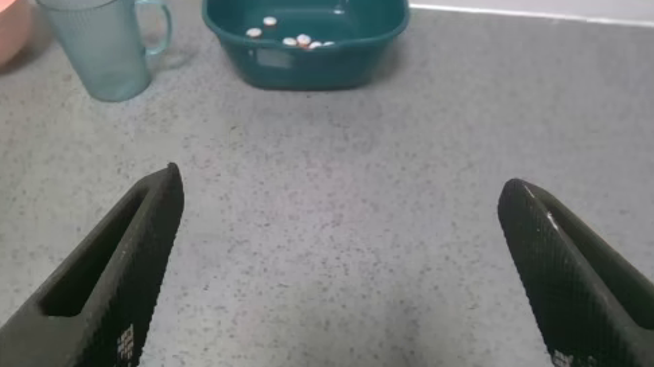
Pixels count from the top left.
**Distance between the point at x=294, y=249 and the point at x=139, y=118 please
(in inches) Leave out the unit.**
8.9

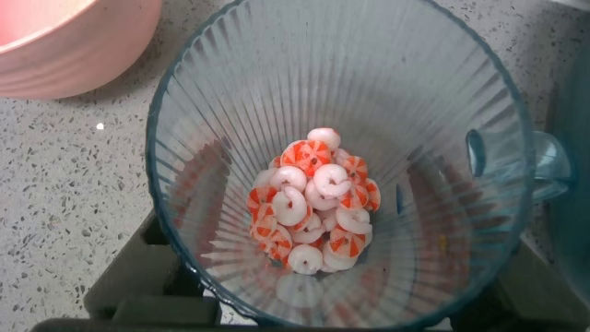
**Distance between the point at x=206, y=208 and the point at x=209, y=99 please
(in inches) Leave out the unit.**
1.5

